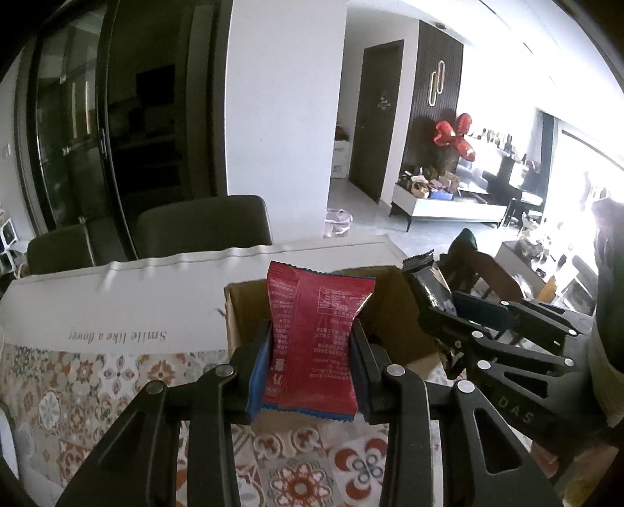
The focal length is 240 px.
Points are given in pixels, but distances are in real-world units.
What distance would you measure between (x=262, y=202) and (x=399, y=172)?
2171 millimetres

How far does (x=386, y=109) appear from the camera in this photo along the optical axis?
229.4 cm

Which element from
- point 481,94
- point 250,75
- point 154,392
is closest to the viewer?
point 154,392

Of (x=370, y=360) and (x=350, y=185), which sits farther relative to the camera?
(x=350, y=185)

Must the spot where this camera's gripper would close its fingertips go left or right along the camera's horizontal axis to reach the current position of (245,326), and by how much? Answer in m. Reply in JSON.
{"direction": "left", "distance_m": 0.087}

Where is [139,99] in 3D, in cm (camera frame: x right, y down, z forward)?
(-98.0, -95.4, 86.2)

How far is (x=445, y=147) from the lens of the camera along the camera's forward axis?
2.069m

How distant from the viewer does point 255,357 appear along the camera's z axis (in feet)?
0.287

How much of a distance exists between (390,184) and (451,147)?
0.851 meters

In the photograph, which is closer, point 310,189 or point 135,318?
point 135,318

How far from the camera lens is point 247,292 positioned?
27.7 cm

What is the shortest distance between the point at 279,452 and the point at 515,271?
6.623 ft

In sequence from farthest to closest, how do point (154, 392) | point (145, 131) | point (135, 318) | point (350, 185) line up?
1. point (350, 185)
2. point (145, 131)
3. point (135, 318)
4. point (154, 392)

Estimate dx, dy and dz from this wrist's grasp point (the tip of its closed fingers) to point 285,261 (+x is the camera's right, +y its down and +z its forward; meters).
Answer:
(-0.055, -0.044, 0.430)

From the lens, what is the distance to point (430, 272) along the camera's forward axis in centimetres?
15.9

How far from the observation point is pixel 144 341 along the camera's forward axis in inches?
13.53

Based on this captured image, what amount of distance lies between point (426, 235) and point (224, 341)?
2.401 metres

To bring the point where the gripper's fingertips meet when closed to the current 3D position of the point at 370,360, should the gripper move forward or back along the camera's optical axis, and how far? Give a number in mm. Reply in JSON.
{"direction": "back", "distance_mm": 42}

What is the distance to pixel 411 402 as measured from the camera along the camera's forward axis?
6.1 cm

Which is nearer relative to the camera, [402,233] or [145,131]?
[145,131]

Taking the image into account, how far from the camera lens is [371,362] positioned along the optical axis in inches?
3.43

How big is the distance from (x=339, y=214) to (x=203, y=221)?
1.424 meters

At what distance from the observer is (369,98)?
2530 millimetres

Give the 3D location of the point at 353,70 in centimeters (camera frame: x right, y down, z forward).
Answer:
(65.0, -288.3, 263.8)

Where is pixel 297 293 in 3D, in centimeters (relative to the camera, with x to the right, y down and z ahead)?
(-0.6, 1.4, 11.7)

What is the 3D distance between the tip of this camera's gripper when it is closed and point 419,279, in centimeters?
8.3

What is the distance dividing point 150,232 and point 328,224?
1376mm
